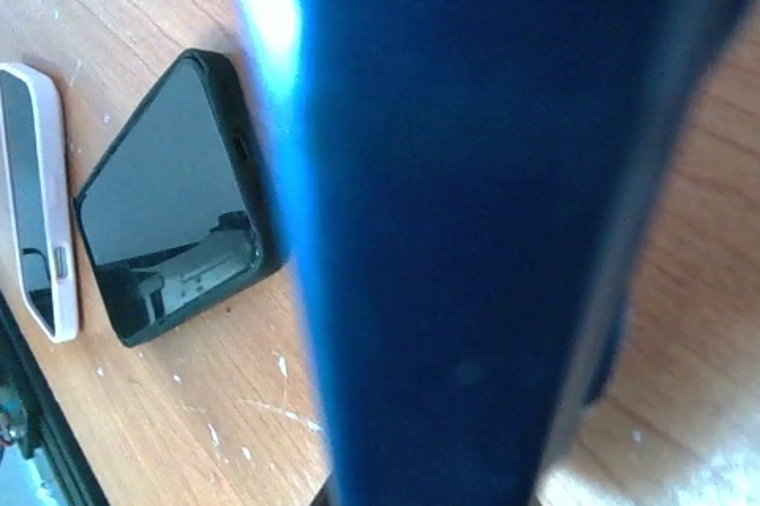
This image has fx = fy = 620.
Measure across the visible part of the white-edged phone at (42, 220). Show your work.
Physical size ≈ 15.3 cm
Edges: (25, 65), (56, 342)
Size in pixels = √((56 - 25)² + (342 - 65)²) = 279 px
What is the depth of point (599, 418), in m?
0.12
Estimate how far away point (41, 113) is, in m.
0.30
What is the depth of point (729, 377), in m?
0.10
